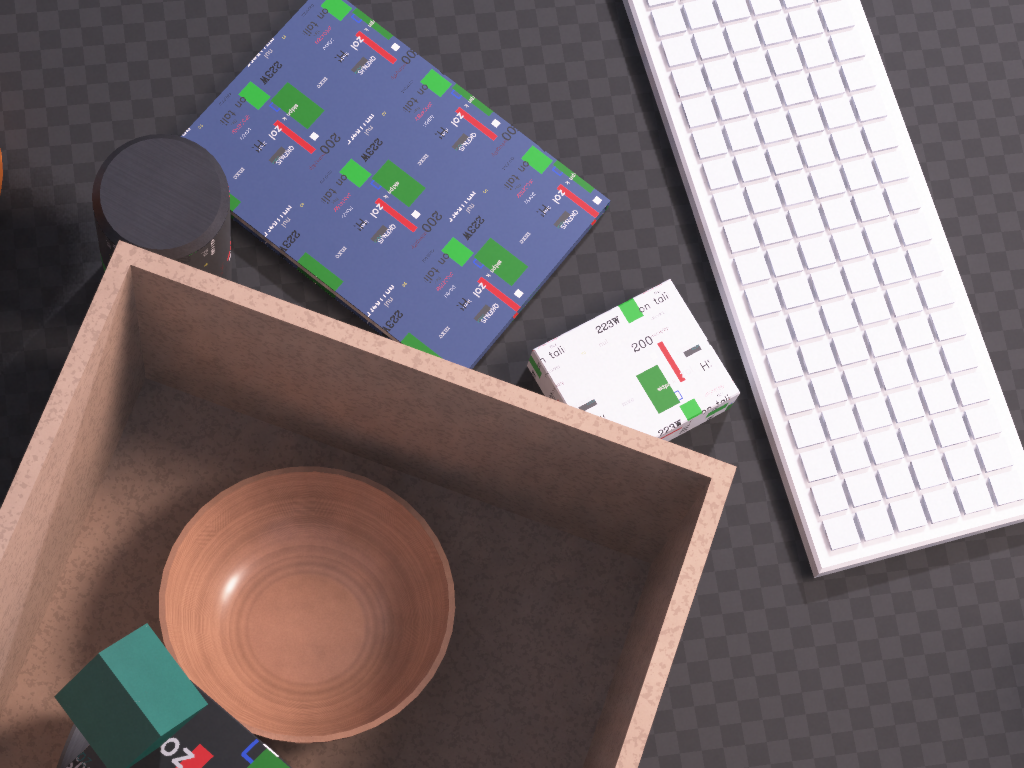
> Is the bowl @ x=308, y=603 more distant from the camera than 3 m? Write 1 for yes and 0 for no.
0
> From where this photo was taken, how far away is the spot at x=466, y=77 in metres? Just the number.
1.29
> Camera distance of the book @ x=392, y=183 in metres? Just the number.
1.25
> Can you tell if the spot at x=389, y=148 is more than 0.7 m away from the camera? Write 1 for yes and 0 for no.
1
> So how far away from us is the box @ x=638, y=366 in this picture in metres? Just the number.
1.22
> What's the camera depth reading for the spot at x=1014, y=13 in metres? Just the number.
1.34
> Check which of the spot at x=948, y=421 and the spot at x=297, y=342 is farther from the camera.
spot at x=948, y=421
